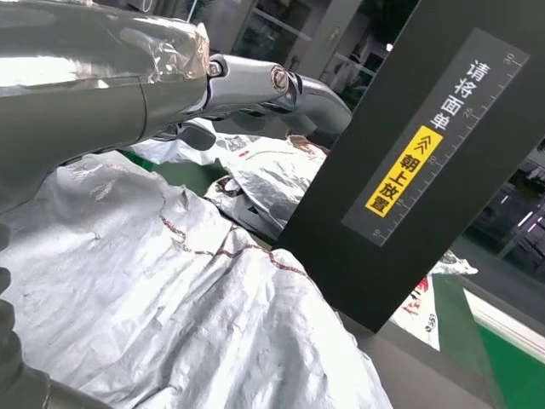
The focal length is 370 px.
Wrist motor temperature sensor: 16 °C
Question: Give the depth of the spot at (352, 198) relative to the camera. (in cm) Number only.
Answer: 37.8

Question: the depth at the point located at (435, 161) (cm)? Number only.
Answer: 34.5

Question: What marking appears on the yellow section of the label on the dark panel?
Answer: It bears black Chinese characters together with black chevrons.

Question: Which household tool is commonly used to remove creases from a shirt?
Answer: A clothes iron.

Question: As seen in the photo, which lies farther from the camera: the spot at (329, 205) or the spot at (434, 62)?
Answer: spot at (329, 205)

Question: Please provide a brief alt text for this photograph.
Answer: A robotic arm is positioned above wrinkled packages beside a dark panel bearing a label in Chinese.

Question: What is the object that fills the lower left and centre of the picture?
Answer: It is a crumpled white plastic bag or parcel.

Question: If I'm looking through this camera, how far away is the spot at (530, 94) (cm)? Number only.
Answer: 31.0

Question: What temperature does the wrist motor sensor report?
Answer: The wrist motor sensor reports 16 °C.

